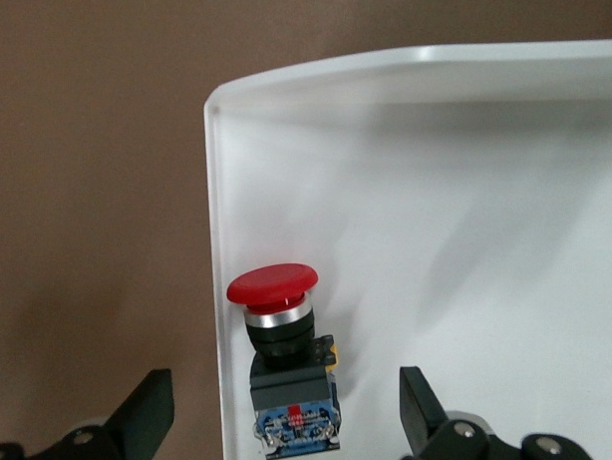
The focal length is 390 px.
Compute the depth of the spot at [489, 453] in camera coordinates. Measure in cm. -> I'd estimate 9.7 cm.
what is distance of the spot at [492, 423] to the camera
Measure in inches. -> About 8.0 in from the camera.
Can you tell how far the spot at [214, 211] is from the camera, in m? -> Looks like 0.181 m.
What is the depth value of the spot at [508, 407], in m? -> Looks like 0.202 m.
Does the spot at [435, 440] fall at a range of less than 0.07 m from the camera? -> No.
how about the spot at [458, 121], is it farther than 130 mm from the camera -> Yes.
